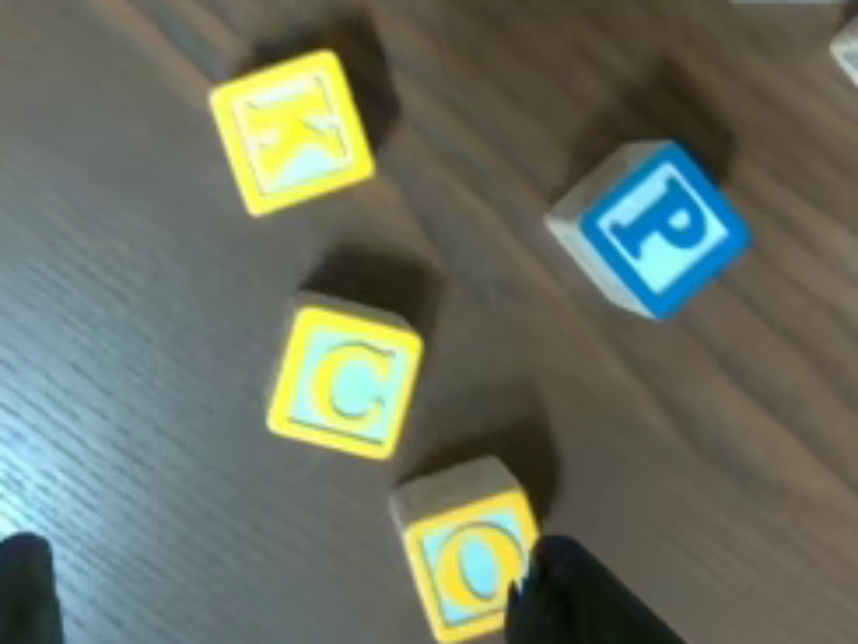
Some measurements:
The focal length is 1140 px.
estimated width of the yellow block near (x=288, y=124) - 30 millimetres.
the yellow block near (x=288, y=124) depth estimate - 254 millimetres.
